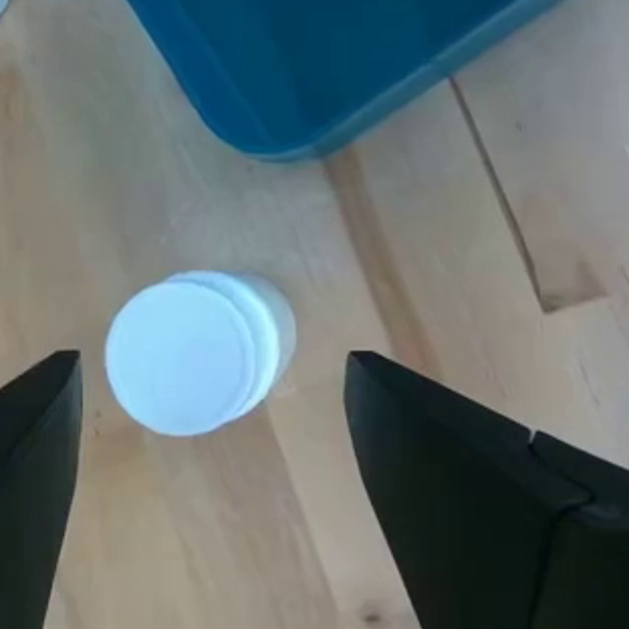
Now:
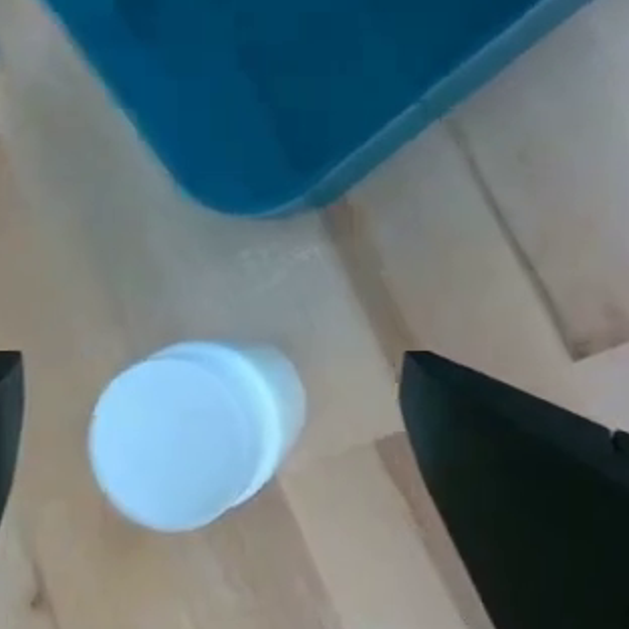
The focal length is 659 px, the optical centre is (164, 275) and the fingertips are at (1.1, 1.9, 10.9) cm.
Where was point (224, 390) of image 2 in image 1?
[226, 320]
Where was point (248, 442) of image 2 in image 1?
[243, 369]
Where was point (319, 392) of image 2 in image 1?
[309, 324]
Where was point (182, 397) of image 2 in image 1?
[190, 323]
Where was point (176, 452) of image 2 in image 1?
[183, 369]
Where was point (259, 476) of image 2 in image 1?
[251, 399]
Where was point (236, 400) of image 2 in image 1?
[236, 330]
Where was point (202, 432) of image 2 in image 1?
[208, 352]
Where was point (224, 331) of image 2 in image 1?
[227, 263]
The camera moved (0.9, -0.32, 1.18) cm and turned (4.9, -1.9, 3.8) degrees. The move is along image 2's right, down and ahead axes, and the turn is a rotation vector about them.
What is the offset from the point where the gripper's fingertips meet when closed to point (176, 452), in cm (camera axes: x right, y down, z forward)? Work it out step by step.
In image 1: (183, 369)
Lens distortion: small
With the camera's turn undone = (183, 369) rotated by (-4.9, 1.9, -3.8) degrees = (214, 425)
Parallax in x = 214 - 176 = 38 px
Pixels from centre = 214 - 164 = 50 px
Depth = (focal length * move right - pixels from centre * move ahead) / parallax = (659 * 0.9 - 50 * 1.18) / 38 = (593.1 - 59) / 38 = 534.1 / 38 = 14.1 cm
Right of the camera = (x - centre x) * depth / focal length = (176 - 164) * 14.1 / 659 = 0.3 cm
Down from the camera = (y - centre y) * depth / focal length = (452 - 275) * 14.1 / 659 = 3.8 cm
Offset = (right, down, depth) - fingertips = (0.3, 3.8, 14.1) - (1.1, 1.9, 10.9) = (-0.8, 1.9, 3.2) cm
Would closing now pinch that exact spot? no
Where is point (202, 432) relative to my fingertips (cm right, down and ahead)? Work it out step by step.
In image 1: (208, 352)
Lens distortion: small
With the camera's turn undone = (208, 352) rotated by (-4.9, 1.9, -3.8) degrees = (238, 406)
Parallax in x = 238 - 202 = 36 px
Pixels from centre = 238 - 164 = 74 px
Depth = (focal length * move right - pixels from centre * move ahead) / parallax = (659 * 0.9 - 74 * 1.18) / 36 = (593.1 - 87.32) / 36 = 505.78 / 36 = 14.0 cm
Right of the camera = (x - centre x) * depth / focal length = (202 - 164) * 14.0 / 659 = 0.8 cm
Down from the camera = (y - centre y) * depth / focal length = (432 - 275) * 14.0 / 659 = 3.3 cm
Offset = (right, down, depth) - fingertips = (0.8, 3.3, 14.0) - (1.1, 1.9, 10.9) = (-0.3, 1.4, 3.1) cm
Would closing now pinch that exact spot? no
